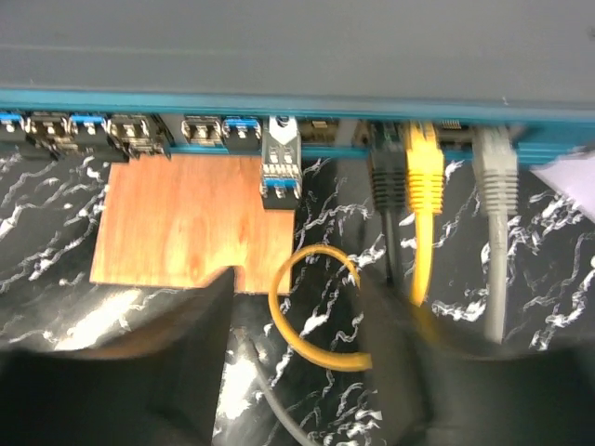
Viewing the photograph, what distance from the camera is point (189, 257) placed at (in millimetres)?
415

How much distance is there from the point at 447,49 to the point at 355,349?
35.2cm

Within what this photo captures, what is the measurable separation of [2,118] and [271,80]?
0.317 feet

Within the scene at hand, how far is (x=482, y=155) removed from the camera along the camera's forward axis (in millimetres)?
136

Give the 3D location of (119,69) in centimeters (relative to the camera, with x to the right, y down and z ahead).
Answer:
(-6.3, -5.4, 12.4)

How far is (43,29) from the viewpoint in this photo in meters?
0.127

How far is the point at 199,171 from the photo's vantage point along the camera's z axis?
439 millimetres

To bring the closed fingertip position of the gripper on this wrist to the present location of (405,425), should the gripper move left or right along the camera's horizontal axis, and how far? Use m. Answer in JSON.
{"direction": "right", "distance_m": 0.027}

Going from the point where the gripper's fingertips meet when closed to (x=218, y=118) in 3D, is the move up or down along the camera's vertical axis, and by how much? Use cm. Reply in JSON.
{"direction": "up", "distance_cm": 5.8}

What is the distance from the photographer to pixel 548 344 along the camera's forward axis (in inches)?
17.05

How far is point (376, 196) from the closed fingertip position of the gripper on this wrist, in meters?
0.045

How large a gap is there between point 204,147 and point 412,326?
110mm

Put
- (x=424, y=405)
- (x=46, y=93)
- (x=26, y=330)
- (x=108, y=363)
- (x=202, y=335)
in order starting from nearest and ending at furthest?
(x=108, y=363)
(x=424, y=405)
(x=202, y=335)
(x=46, y=93)
(x=26, y=330)

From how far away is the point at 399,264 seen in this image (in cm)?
13.1

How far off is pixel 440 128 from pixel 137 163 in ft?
1.278

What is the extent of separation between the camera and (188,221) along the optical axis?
1.392 feet

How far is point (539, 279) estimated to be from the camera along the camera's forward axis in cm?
45.1

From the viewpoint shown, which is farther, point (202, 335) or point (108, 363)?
point (202, 335)

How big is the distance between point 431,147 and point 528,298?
1.326ft

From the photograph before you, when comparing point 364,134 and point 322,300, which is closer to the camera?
point 364,134

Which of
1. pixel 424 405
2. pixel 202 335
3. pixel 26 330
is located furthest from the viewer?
pixel 26 330

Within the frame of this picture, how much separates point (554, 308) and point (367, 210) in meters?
0.259

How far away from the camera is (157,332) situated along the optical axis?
0.269ft

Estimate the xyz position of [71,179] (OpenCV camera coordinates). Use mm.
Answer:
(-280, -57, 439)

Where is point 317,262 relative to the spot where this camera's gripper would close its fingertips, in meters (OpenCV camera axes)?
(0.021, 0.023, 0.287)

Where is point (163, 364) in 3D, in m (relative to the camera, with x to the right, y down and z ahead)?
(-0.028, 0.028, 0.073)

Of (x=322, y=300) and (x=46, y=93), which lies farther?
(x=322, y=300)
